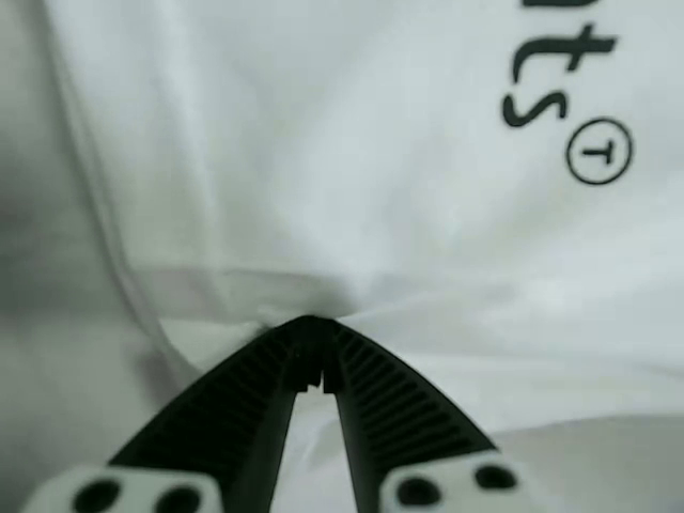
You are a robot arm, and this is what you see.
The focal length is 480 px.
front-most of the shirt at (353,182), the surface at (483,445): surface at (483,445)
